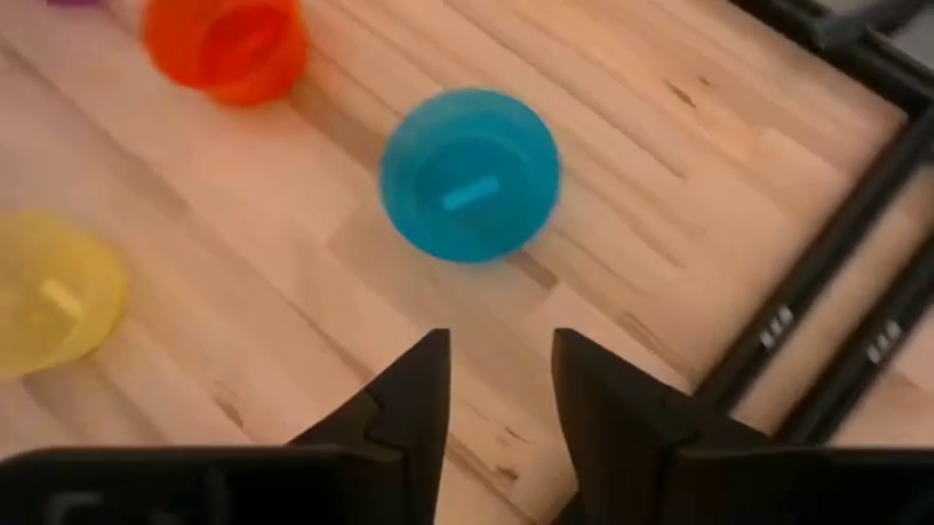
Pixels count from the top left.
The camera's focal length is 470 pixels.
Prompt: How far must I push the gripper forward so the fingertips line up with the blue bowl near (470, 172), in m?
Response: 0.25

